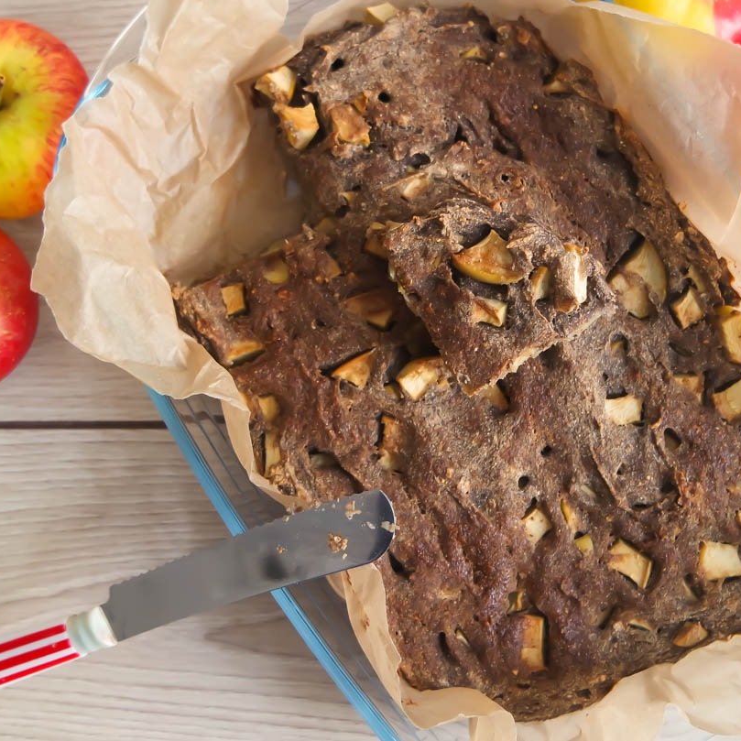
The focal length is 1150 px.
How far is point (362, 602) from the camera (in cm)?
42.2
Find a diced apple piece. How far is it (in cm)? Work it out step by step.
Pixel: (639, 279)
Edges: (633, 314), (648, 241)
Size in the image = √((648 - 633)² + (314 - 241)²) = 75 px
Actual size ≈ 2.9 cm
Distance from the camera = focal length × actual size / size in the image = 1150 × 2.9 / 75 = 44.5 cm
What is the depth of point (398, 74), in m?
0.45
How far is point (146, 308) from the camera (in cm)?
41.7
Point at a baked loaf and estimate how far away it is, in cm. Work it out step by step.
Pixel: (509, 368)
Edges: (328, 33), (669, 659)
Size in the image = √((669 - 328)² + (659 - 33)²) = 713 px
Actual size ≈ 26.6 cm
Distance from the camera = focal length × actual size / size in the image = 1150 × 26.6 / 713 = 42.9 cm
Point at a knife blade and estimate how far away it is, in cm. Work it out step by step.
Pixel: (255, 561)
Edges: (106, 616), (392, 515)
Size in the image = √((392 - 106)² + (616 - 515)²) = 303 px
Actual size ≈ 11.0 cm
Distance from the camera = focal length × actual size / size in the image = 1150 × 11.0 / 303 = 41.7 cm
